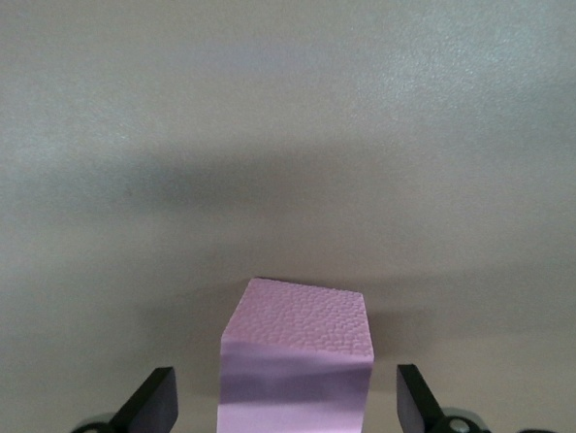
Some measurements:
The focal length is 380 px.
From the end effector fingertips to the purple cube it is 2.9 cm.
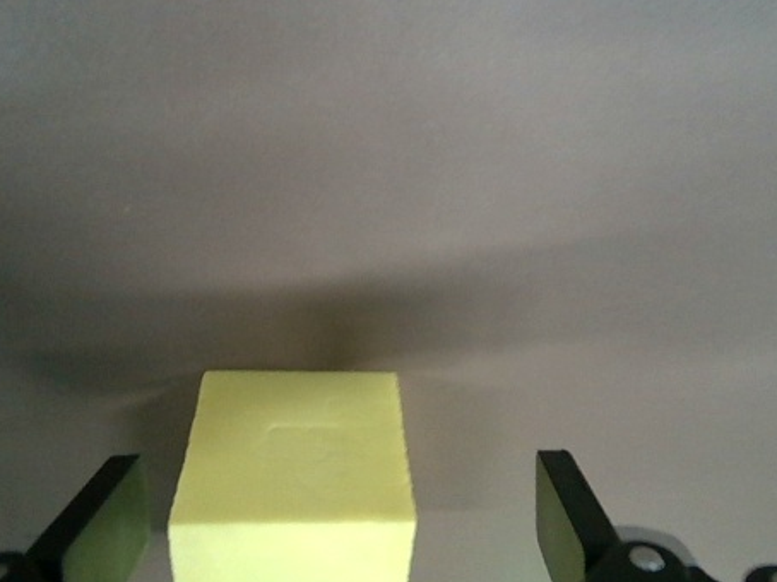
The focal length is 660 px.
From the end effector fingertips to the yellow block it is 2.1 cm.
